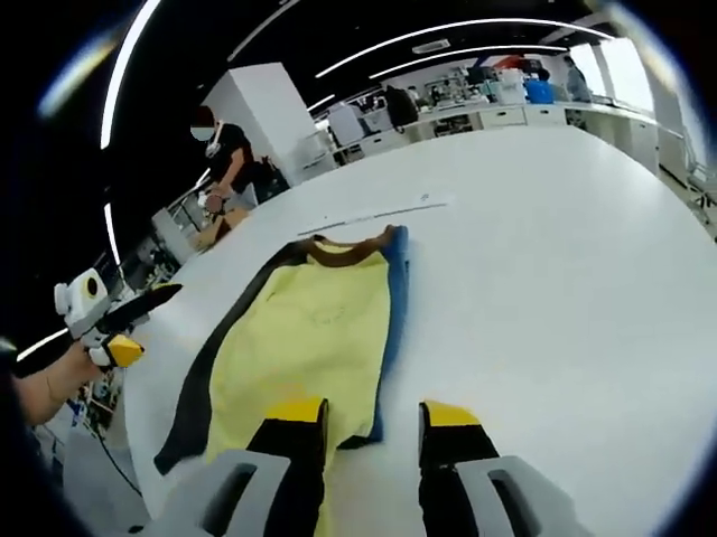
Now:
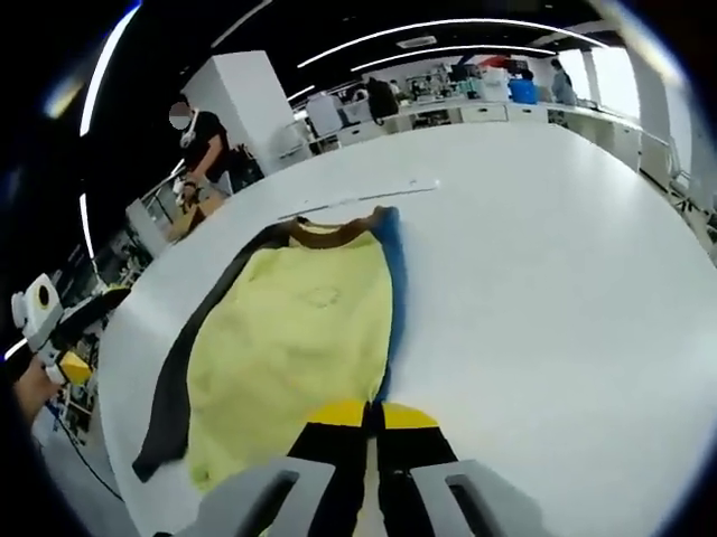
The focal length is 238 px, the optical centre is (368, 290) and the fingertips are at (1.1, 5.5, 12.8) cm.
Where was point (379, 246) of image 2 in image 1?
[387, 266]
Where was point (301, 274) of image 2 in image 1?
[317, 294]
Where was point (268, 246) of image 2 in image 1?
[288, 263]
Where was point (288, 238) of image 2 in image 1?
[306, 256]
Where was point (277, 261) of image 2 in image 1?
[295, 278]
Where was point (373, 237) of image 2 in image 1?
[382, 257]
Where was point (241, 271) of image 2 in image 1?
[263, 286]
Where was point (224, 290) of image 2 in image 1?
[247, 304]
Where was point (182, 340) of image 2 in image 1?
[206, 349]
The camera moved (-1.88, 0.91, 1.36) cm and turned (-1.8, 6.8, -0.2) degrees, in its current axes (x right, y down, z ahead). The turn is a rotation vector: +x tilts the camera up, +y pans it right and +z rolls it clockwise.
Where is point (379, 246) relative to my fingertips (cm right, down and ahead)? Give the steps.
In image 1: (387, 266)
Lens distortion: small
Corrected for the turn = (387, 266) rotated by (1.8, -6.8, 0.2) degrees = (359, 258)
Disparity in x = 359 − 379 = -20 px
Pixels from centre = 359 − 368 = -9 px
Depth = (focal length × move right − pixels from centre × move ahead) ÷ disparity = (238 × (-1.88) − (-9) × 1.36) ÷ (-20) = (-447.44 − (-12.24)) ÷ (-20) = -435.2 ÷ (-20) = 21.8 cm
Right of the camera = (x − centre x) × depth ÷ focal length = (379 − 368) × 21.8 ÷ 238 = 1.0 cm
Down from the camera = (y − centre y) × depth ÷ focal length = (246 − 290) × 21.8 ÷ 238 = -4.0 cm
From the fingertips = (right, down, depth) − fingertips = (1.0, -4.0, 21.8) − (1.1, 5.5, 12.8) = (-0.1, -9.5, 9.0) cm
Between the fingers? no
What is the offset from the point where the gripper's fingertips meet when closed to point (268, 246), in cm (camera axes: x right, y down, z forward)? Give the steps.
In image 1: (288, 263)
Lens distortion: too large to triangulate
Depth ≈ 28.7 cm
Right of the camera ≈ -13.1 cm
Down from the camera ≈ -5.8 cm
From the fingertips = (right, down, depth) − fingertips = (-13.1, -5.8, 28.7) − (1.1, 5.5, 12.8) = (-14.2, -11.3, 15.9) cm
Between the fingers? no
